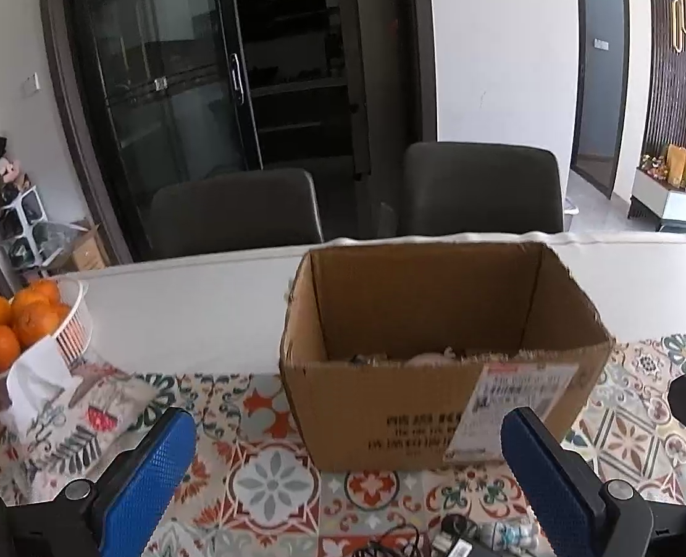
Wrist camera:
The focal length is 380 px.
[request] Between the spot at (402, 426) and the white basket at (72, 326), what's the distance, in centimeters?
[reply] 48.7
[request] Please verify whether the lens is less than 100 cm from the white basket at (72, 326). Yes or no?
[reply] yes
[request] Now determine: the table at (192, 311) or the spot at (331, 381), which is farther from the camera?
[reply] table at (192, 311)
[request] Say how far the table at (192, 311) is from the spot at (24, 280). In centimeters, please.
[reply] 168.8
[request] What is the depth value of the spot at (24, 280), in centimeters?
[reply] 145.7
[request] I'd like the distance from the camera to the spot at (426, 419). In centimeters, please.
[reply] 25.7
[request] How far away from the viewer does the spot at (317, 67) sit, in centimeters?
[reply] 292.6
